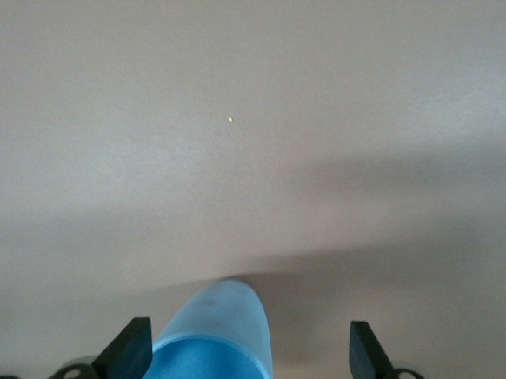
**Question:** how much left or right till im lined up with the light-blue cup at <222, 356>
(in centimeters) Leave out the unit. Positive means right.
**Answer:** -2.9

**Question:** Tell me whether the hand should shift up or down, as the wrist camera sees it, to point at the light-blue cup at <222, 356>.
**Answer:** down

